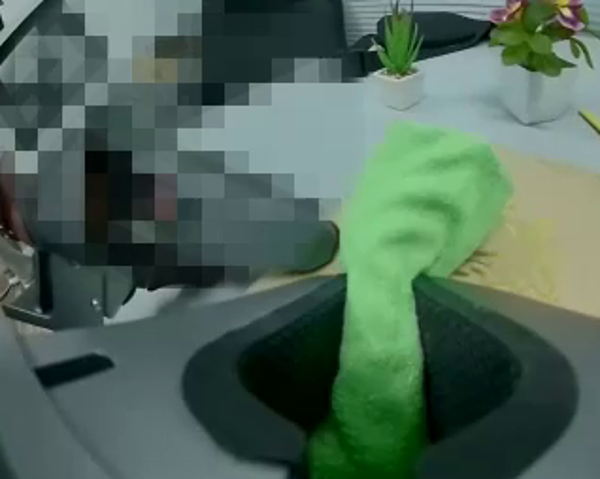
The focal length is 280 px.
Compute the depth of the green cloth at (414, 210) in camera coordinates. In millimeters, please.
106mm.
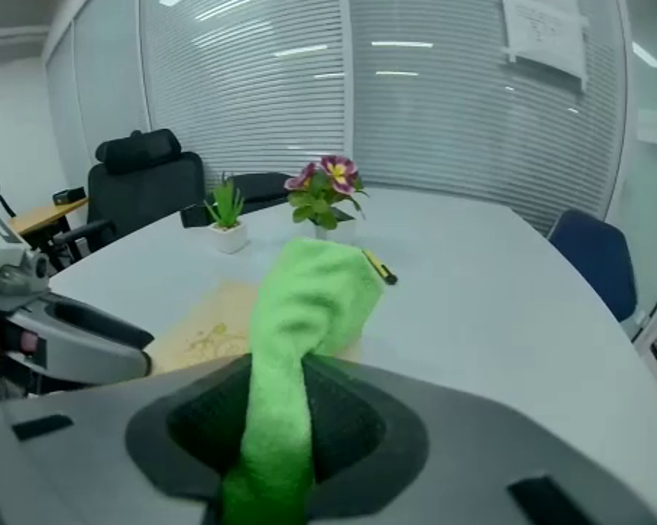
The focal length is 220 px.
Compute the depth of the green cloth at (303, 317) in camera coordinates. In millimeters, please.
109mm.
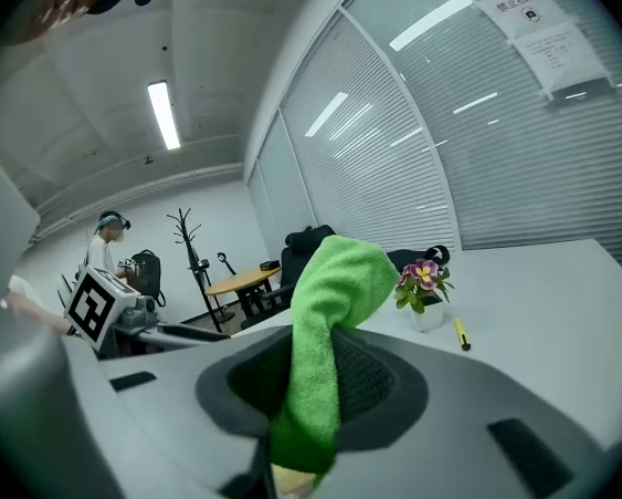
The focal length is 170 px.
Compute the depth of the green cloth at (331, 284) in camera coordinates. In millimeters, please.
111mm.
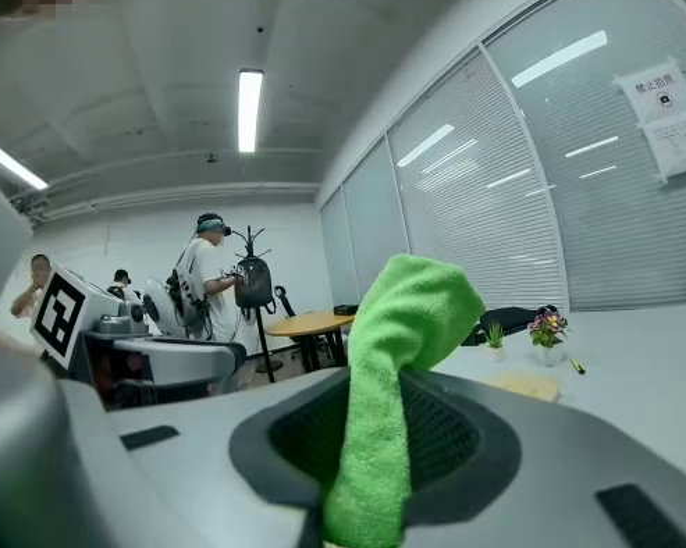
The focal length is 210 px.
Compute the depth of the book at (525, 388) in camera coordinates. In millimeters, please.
306mm.
